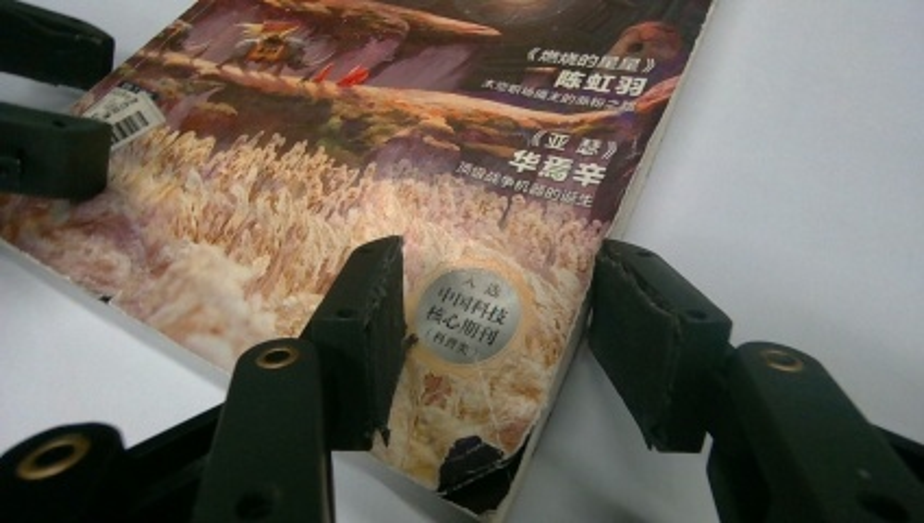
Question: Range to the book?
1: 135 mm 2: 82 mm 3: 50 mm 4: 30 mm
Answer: 1

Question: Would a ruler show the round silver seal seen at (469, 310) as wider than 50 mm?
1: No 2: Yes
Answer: 1

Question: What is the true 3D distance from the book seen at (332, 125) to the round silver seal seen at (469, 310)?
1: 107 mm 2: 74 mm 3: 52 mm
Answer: 2

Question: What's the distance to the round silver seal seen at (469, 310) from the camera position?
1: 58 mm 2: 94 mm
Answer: 2

